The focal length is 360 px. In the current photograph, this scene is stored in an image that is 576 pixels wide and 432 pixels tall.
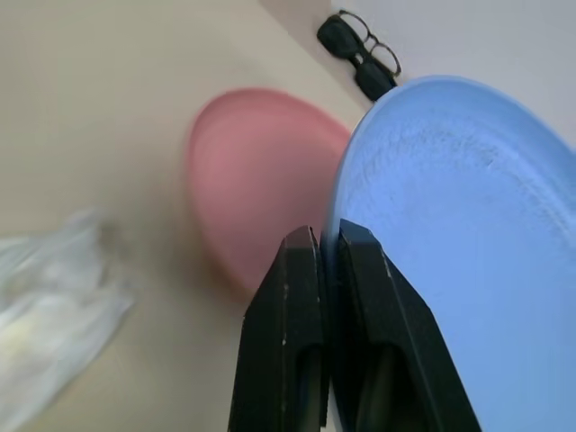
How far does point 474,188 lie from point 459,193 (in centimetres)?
1.3

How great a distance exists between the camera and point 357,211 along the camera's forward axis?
0.403 feet

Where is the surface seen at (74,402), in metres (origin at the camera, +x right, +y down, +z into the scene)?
(-0.083, 0.074, 0.139)

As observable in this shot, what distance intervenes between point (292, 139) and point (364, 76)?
0.250m

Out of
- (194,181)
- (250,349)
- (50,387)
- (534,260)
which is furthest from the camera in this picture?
(194,181)

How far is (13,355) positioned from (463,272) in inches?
6.85

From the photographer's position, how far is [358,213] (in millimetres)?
123

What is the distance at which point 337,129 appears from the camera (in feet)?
1.133

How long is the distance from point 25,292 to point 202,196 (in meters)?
0.109

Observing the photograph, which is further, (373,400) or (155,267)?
(155,267)

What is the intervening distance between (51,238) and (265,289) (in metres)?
0.140

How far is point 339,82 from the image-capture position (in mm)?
482

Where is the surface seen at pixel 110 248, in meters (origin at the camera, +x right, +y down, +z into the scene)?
(-0.088, 0.017, 0.178)

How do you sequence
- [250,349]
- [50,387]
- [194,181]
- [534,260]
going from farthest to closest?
[194,181]
[534,260]
[50,387]
[250,349]

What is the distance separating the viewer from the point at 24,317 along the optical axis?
0.447ft

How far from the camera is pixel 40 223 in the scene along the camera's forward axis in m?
0.164

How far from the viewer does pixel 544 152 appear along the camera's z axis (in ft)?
0.612

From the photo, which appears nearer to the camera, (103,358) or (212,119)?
(103,358)

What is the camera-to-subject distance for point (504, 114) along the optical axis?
174 mm

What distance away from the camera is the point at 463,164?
16.6 centimetres

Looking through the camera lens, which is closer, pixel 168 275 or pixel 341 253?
pixel 341 253

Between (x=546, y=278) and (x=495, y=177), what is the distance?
0.182ft

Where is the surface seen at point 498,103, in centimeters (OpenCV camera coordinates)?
(10.2, -5.4, 16.9)
